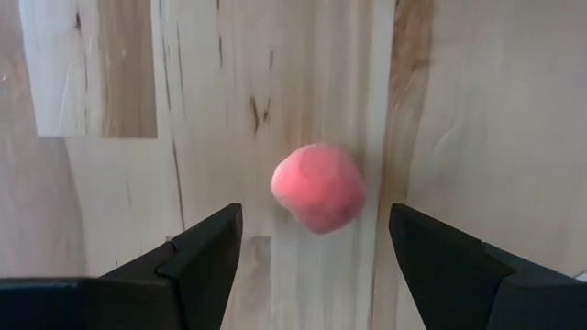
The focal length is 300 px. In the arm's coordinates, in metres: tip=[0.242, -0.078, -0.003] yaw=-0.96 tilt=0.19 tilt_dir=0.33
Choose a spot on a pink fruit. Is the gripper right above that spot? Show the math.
Pink fruit: pixel (319, 186)
Where the gripper would land: (322, 219)
Error right in the image ≈ -0.002 m
Error up in the image ≈ 0.013 m
Image right, in the arm's axes = (cos(yaw), sin(yaw)) = (cos(-0.96), sin(-0.96)) = (0.574, -0.819)
Image up, in the arm's axes = (-sin(yaw), cos(yaw)) = (0.819, 0.574)
Move = error right · image right + error up · image up = -0.002 · (0.574, -0.819) + 0.013 · (0.819, 0.574) = (0.009, 0.009) m
New position = tip + move = (0.242, -0.078) + (0.009, 0.009) = (0.251, -0.069) m
Distance to move = √(0.009² + 0.009²) = 0.013 m
Lined up (within 0.02 m)? 0.013 < 0.02, so yes
